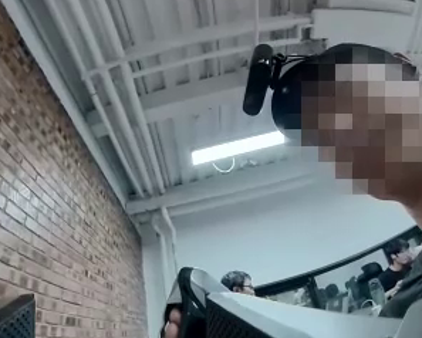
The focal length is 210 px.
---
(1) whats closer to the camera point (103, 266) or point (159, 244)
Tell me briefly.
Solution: That's point (103, 266).
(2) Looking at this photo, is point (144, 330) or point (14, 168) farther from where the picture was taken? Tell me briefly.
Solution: Point (144, 330) is further away.
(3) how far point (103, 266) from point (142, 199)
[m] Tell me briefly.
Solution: Around 1.44 m.
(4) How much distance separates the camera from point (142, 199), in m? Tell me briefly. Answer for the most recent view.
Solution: About 2.79 m from the camera.
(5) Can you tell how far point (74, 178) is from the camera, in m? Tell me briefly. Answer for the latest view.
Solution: I'd say 1.25 m.
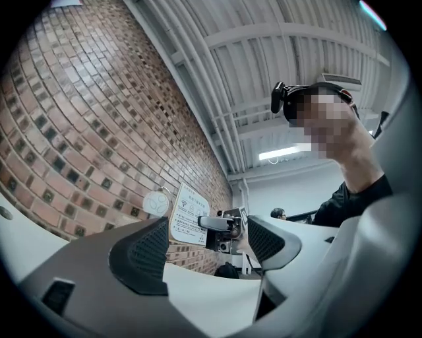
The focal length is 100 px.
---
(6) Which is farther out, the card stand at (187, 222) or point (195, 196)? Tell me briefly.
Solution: Point (195, 196) is farther.
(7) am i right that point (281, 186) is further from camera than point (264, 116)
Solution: Yes
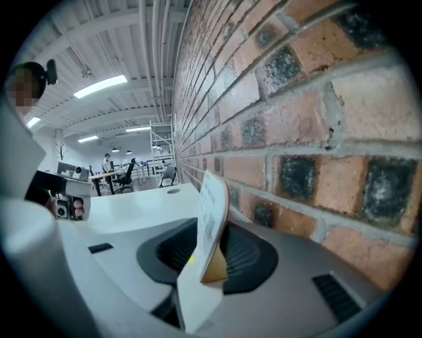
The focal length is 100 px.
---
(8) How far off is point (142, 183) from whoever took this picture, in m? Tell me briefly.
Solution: I'd estimate 3.72 m.
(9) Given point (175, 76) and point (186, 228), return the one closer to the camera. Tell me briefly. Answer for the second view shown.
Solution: Point (186, 228) sits closer.
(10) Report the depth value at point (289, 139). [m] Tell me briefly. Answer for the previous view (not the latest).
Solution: Depth: 2.20 m.
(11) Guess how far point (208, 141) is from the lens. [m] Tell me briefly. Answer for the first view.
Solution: Somewhere near 2.93 m.
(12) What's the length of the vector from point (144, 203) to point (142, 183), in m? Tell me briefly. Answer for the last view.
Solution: Around 4.33 m.
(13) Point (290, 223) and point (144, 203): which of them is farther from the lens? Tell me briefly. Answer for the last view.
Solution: Point (144, 203), by depth.
